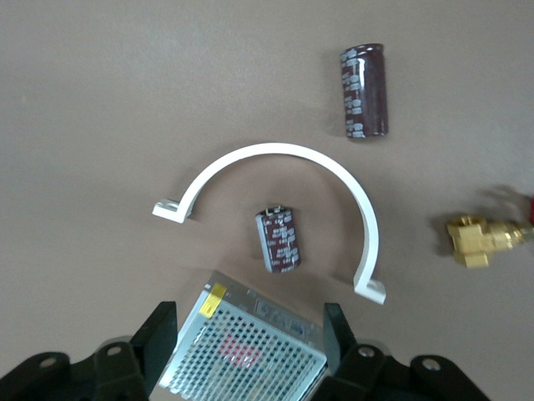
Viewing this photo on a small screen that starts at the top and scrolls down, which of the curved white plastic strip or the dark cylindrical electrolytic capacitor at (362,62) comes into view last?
the curved white plastic strip
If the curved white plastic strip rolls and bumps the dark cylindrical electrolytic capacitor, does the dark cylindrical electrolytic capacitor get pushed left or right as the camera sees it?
right
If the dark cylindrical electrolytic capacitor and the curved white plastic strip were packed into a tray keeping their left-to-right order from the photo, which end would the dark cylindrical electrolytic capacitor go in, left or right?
right
